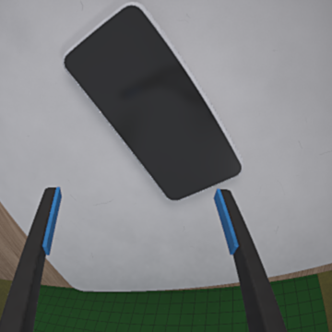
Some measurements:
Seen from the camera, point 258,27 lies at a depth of 14.4 cm.
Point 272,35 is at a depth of 14.5 cm.
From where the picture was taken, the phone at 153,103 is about 17.0 cm away.
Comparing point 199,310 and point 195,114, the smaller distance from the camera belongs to point 195,114.
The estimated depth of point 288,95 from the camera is 16.5 cm.
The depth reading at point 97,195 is 23.2 cm.
